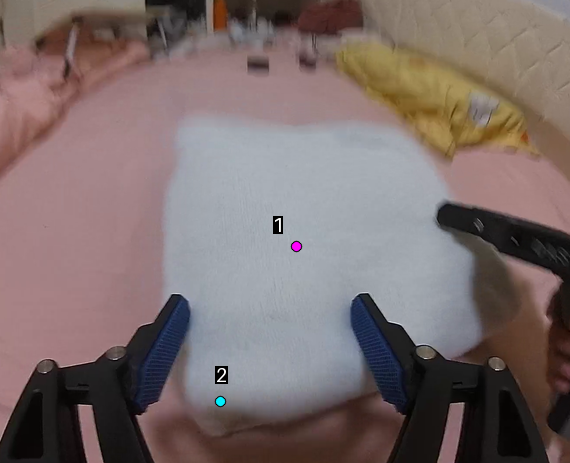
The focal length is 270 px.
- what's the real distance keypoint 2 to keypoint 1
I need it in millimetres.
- roughly 102 mm
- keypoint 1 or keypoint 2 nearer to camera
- keypoint 2
